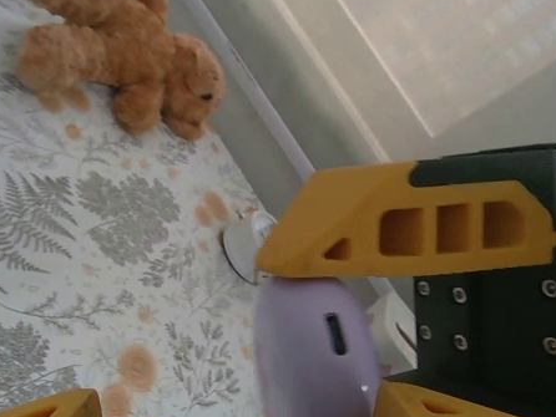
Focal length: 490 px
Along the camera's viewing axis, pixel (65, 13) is 0.49 m out.
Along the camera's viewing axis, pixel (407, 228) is 0.11 m out.
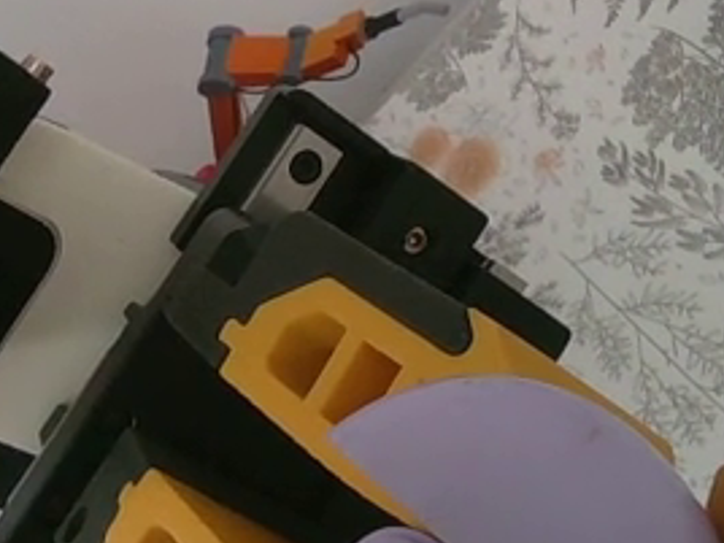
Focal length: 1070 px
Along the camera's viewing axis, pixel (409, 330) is 0.13 m out.
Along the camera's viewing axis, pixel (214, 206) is 0.18 m out.
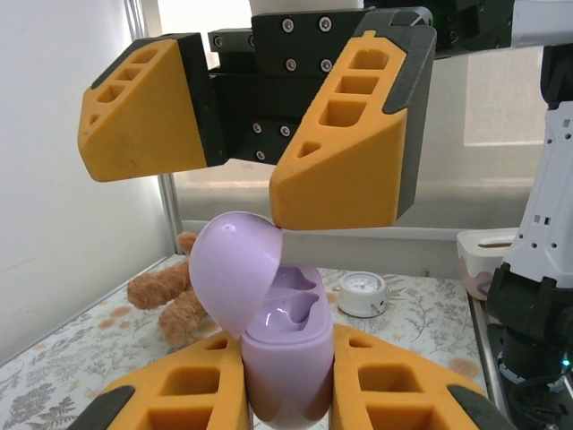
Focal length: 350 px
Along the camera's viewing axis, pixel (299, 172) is 0.08 m out.
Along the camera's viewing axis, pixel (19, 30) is 0.63 m out.
